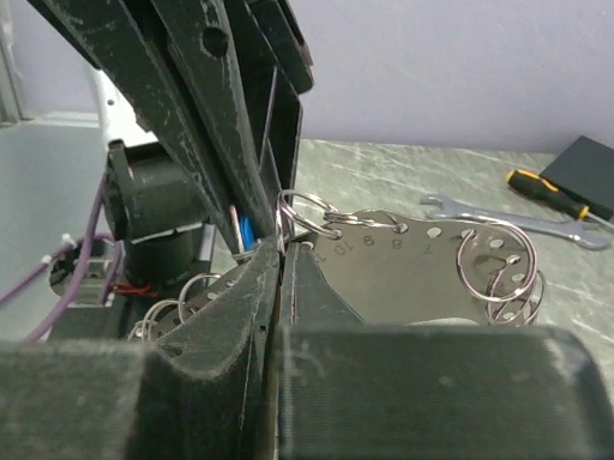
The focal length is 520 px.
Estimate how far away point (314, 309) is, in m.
0.093
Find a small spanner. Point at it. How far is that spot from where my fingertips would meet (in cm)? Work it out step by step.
Where the fingertips would meet: at (289, 256), depth ~ 14.9 cm
Small spanner: at (570, 229), depth ~ 62.7 cm
Ahead = object depth - fingertip depth = 62.7 - 14.9 = 47.8 cm
Right of the fingertips ~ 32.2 cm
Down from the fingertips ~ 2.9 cm
Straight-line distance = sqrt(ahead**2 + right**2 + down**2) = sqrt(47.8**2 + 32.2**2 + 2.9**2) = 57.7 cm
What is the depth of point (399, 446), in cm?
2.9
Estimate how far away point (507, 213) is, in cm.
64.1
